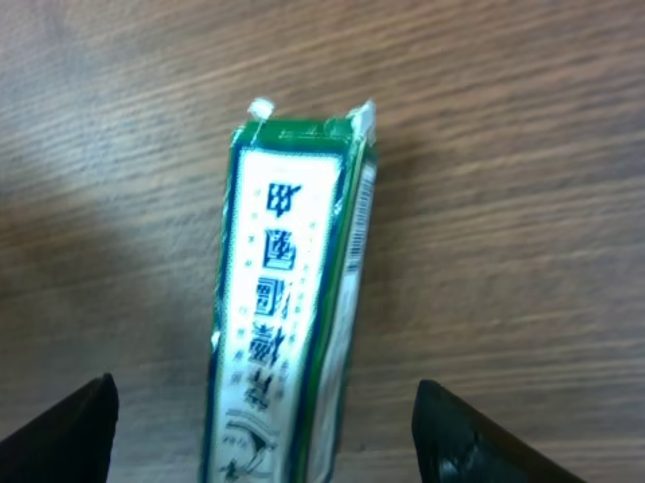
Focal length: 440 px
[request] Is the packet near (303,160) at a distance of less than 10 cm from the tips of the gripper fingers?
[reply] yes
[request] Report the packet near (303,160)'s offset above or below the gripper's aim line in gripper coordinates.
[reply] 4.9 cm up
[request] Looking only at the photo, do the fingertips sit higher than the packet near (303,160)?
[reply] no
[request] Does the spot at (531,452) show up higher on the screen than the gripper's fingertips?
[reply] no
